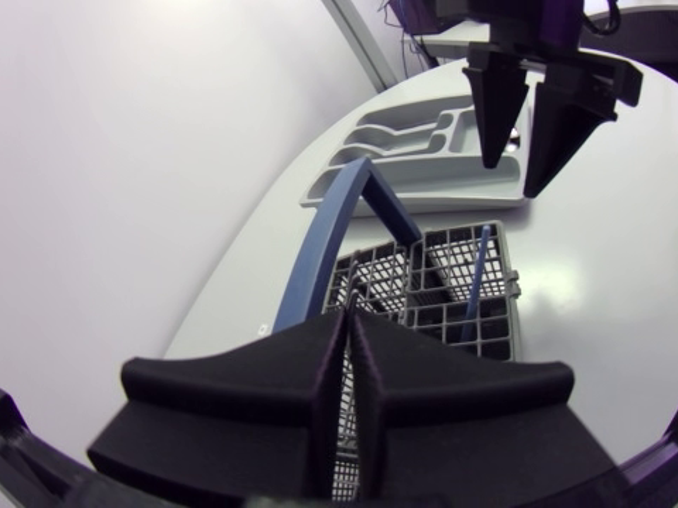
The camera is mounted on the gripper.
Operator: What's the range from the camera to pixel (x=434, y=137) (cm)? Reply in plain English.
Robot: The depth of pixel (x=434, y=137) is 47.5 centimeters.
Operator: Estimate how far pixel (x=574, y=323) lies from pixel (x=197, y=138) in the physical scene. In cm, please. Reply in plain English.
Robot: Between pixel (x=197, y=138) and pixel (x=574, y=323), the distance is 77.3 centimeters.
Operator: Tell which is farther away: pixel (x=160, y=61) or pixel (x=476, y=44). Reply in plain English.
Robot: Of pixel (x=160, y=61) and pixel (x=476, y=44), the one sitting further away is pixel (x=160, y=61).
